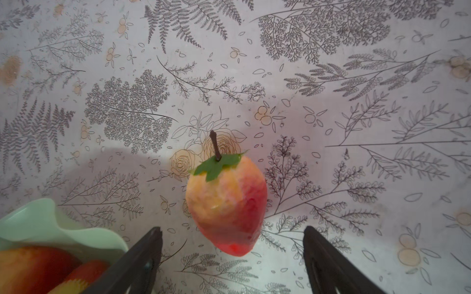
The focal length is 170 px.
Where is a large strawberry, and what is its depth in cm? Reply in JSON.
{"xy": [226, 186], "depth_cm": 10.0}
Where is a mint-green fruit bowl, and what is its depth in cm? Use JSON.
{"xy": [36, 225], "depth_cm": 13.6}
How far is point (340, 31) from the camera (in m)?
0.145
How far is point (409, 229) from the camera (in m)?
0.117
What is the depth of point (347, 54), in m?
0.141
